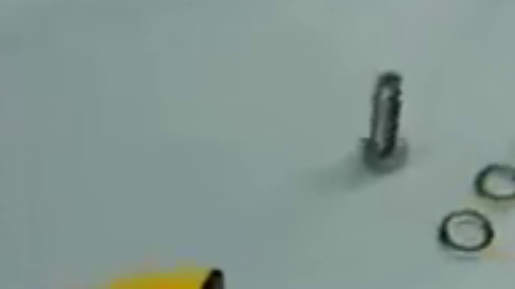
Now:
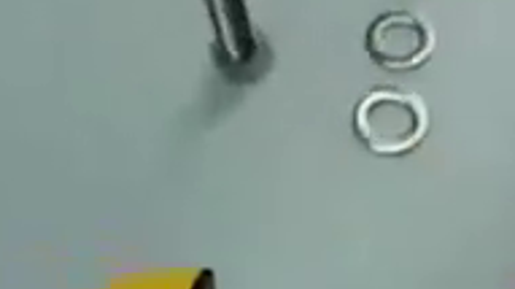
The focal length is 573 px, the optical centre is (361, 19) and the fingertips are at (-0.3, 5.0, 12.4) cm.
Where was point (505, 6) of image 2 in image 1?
out of view
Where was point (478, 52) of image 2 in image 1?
out of view
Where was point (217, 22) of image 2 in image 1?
[375, 118]
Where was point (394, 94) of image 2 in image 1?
[481, 219]
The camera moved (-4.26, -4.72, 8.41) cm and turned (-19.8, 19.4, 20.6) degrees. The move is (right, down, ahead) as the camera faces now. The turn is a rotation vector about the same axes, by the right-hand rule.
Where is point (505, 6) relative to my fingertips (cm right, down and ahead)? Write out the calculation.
Match in image 1: out of view, so can't triangulate
Depth by eye: about 31.8 cm
Right of the camera: about 8.2 cm
Down from the camera: about -0.7 cm
From the fingertips = (right, down, depth) - fingertips = (8.2, -0.7, 31.8) - (-0.3, 5.0, 12.4) = (8.5, -5.7, 19.4) cm
If I closed now, would that point be between the fingertips? no
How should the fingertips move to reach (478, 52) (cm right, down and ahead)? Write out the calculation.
Match in image 1: out of view, so can't triangulate
Depth by eye: about 30.0 cm
Right of the camera = (x - centre x) * depth / focal length = (478 - 361) * 30.0 / 573 = 6.1 cm
Down from the camera = (y - centre y) * depth / focal length = (52 - 19) * 30.0 / 573 = 1.7 cm
From the fingertips = (right, down, depth) - fingertips = (6.1, 1.7, 30.0) - (-0.3, 5.0, 12.4) = (6.4, -3.3, 17.6) cm
If I closed now, would that point be between the fingertips? no
